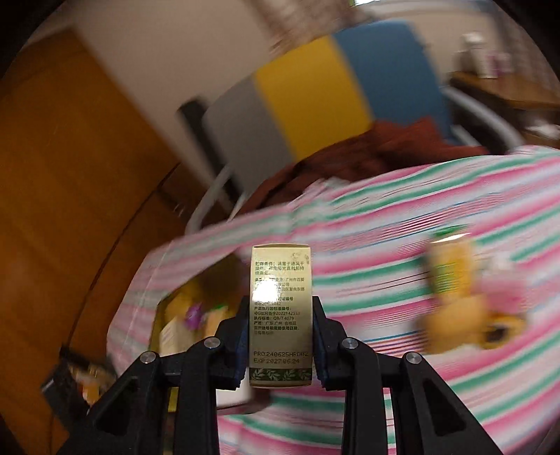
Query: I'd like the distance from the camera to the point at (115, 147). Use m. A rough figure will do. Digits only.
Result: 0.93
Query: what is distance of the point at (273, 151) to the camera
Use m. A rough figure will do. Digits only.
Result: 0.96
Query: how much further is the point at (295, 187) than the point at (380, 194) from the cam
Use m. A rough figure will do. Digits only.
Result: 0.31
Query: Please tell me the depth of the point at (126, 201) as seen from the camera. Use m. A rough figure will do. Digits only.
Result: 1.00
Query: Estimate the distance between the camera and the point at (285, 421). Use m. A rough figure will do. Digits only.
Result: 0.20
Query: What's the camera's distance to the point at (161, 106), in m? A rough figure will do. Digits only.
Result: 1.09
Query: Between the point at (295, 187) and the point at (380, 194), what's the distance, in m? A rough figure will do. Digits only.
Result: 0.35
